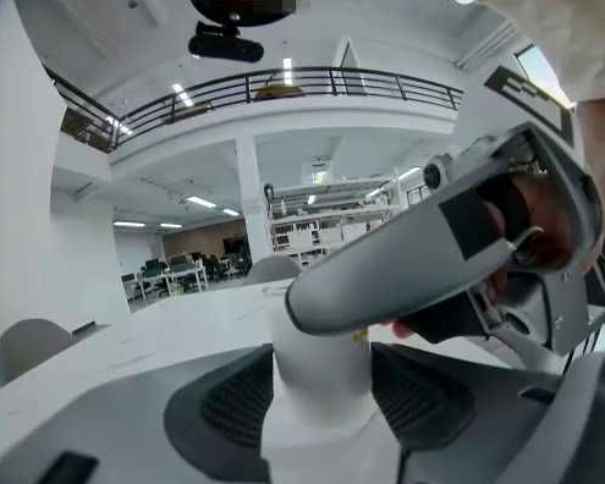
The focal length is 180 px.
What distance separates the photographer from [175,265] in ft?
17.008

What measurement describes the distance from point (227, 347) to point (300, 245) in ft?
7.500

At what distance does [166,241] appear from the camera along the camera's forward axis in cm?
569.2

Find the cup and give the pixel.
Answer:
[322, 368]

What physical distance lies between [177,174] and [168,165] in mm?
806

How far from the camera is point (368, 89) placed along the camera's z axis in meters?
2.557

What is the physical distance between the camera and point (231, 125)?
2280mm

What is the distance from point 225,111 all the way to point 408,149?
12.416 feet

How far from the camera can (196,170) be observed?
133.08 inches

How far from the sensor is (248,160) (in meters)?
2.312

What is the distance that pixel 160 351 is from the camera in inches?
9.00

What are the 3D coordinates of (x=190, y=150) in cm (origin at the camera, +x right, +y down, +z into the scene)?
(-159.6, -128.9, 232.3)

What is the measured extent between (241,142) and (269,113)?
543mm

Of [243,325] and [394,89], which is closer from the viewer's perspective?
[243,325]

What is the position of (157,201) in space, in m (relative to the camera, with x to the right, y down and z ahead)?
(-3.797, -1.101, 4.226)

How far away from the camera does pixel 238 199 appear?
18.379 feet

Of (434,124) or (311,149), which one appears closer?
(434,124)

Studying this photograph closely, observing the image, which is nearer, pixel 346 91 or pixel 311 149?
pixel 346 91
